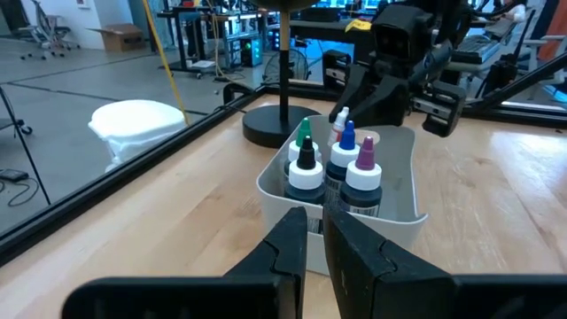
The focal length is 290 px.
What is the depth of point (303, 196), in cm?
23.1
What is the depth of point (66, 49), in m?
5.33
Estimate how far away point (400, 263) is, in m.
0.06
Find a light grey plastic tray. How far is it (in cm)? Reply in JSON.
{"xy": [399, 224], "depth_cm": 20.5}
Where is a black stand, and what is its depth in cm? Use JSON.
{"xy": [270, 122], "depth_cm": 51.0}
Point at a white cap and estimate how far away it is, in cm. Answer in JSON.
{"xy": [306, 178], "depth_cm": 22.7}
